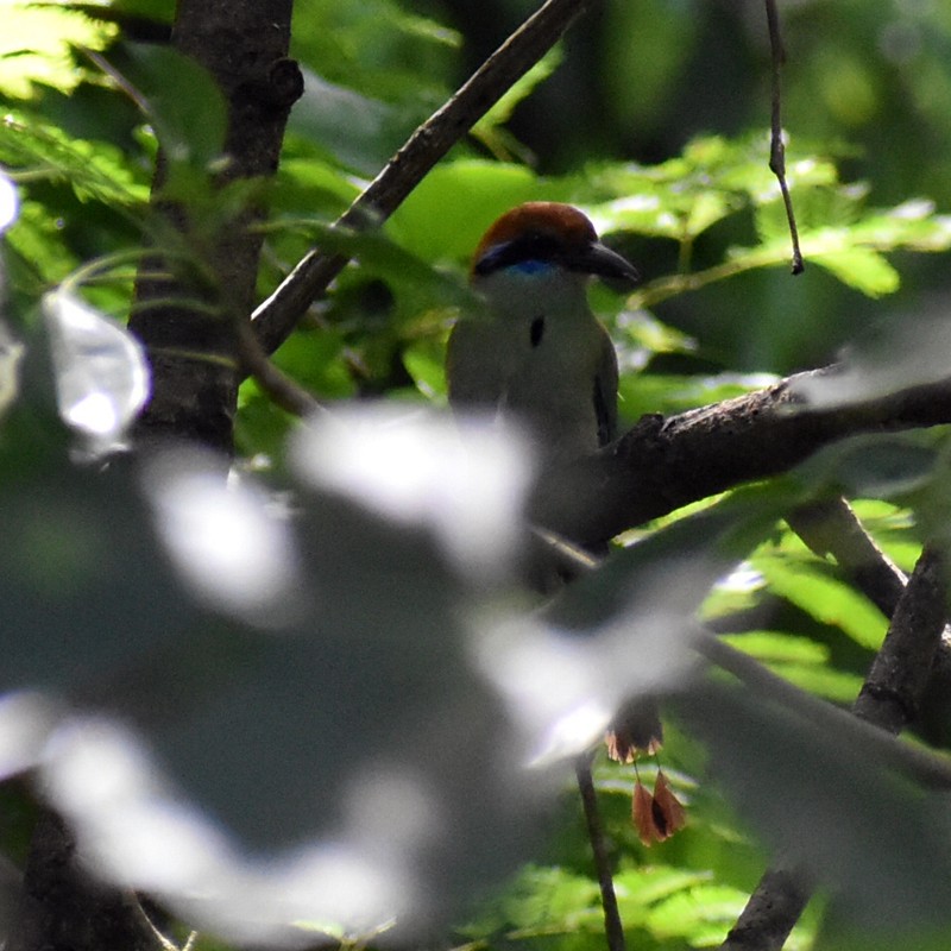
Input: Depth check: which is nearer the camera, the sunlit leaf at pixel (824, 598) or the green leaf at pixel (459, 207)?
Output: The sunlit leaf.
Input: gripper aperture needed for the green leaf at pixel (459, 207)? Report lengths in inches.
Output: Approximately 1.5 in.
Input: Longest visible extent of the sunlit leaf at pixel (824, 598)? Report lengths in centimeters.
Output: Approximately 5.5 cm.
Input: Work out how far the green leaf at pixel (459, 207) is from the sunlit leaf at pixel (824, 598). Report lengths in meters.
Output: Approximately 0.267 m.
